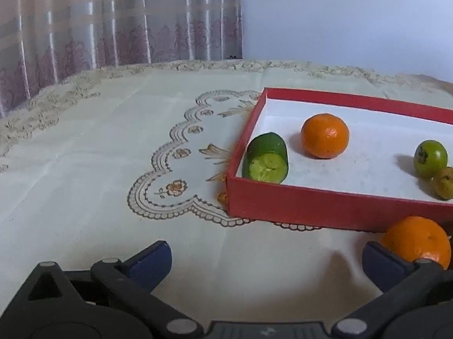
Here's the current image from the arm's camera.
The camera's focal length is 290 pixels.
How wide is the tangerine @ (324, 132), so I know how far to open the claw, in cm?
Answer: I'd estimate 4.5 cm.
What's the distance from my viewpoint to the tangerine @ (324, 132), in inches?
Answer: Around 9.8 in.
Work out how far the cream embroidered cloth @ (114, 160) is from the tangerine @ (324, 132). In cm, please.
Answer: Roughly 20.0 cm in a straight line.
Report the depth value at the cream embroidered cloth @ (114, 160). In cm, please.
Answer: 25.5 cm from the camera.
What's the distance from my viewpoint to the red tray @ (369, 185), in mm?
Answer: About 233 mm.
